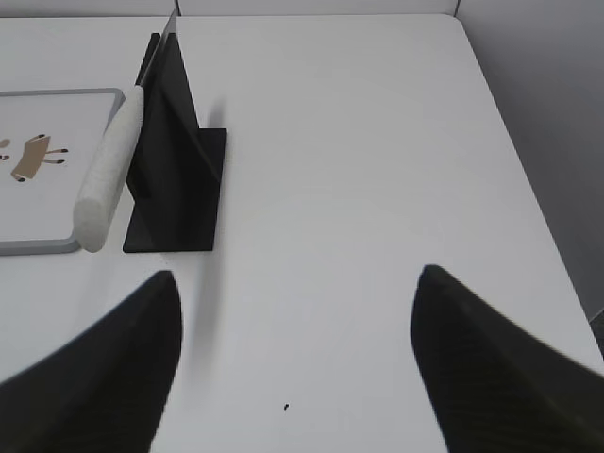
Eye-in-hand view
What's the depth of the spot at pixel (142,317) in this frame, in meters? About 0.093 meters
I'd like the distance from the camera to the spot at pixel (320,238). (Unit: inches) About 16.6 inches
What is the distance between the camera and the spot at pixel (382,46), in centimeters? About 61.3 centimeters
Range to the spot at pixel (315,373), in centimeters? About 34.7 centimeters
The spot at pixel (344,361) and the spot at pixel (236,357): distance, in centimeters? About 8.3 centimeters
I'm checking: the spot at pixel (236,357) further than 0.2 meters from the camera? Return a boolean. True
